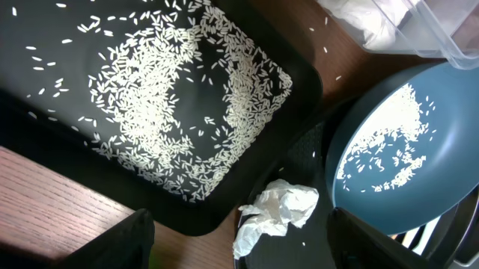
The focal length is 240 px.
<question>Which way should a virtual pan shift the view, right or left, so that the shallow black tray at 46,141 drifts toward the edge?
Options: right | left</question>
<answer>right</answer>
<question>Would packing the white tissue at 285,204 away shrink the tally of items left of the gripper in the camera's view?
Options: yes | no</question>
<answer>no</answer>
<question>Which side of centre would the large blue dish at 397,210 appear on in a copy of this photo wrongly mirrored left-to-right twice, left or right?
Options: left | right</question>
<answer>right</answer>
